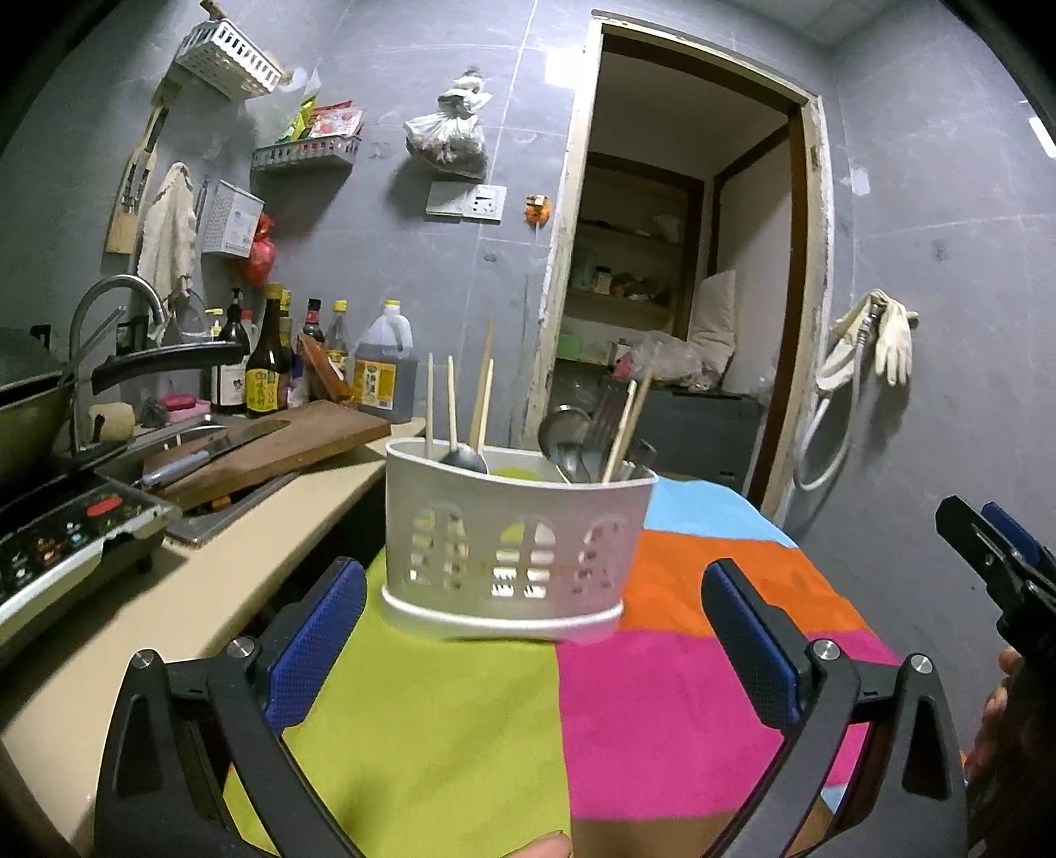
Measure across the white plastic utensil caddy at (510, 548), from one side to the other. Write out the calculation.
Physical size ≈ 13.8 cm
Edges: (501, 637), (522, 450)
Size in the image = √((522 − 501)² + (637 − 450)²) = 188 px
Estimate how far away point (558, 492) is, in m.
0.239
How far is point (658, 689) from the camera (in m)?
0.230
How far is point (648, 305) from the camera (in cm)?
209.8
